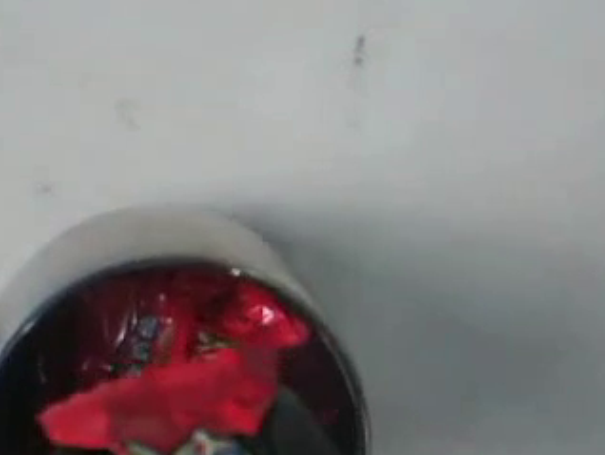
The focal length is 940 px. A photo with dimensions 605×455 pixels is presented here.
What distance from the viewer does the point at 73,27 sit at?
0.214m

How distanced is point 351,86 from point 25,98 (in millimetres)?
78

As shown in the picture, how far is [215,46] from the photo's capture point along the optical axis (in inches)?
8.72

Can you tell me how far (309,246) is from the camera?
0.232 metres

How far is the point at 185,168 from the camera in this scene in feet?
0.733

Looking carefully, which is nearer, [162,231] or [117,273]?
[117,273]

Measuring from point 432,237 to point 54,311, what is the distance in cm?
11.6

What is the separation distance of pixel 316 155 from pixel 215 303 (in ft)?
0.183

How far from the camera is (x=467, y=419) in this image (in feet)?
0.804

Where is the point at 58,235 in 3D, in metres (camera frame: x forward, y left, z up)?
(0.214, 0.057, -0.002)

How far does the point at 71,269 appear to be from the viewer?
157 mm

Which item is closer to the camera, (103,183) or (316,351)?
(316,351)

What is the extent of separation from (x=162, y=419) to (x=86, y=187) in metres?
0.130

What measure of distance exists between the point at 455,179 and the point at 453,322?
0.036 m

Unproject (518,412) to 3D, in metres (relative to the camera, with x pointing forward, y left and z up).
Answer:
(0.248, -0.054, -0.047)

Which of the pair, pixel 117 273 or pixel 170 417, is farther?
pixel 117 273

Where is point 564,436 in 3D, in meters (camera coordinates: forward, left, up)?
(0.251, -0.066, -0.053)

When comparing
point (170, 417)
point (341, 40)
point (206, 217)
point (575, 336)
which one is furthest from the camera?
point (575, 336)

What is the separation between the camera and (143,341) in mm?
181

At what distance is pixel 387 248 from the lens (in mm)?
236

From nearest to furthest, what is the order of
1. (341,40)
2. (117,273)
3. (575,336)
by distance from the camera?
(117,273)
(341,40)
(575,336)

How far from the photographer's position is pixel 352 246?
0.234m
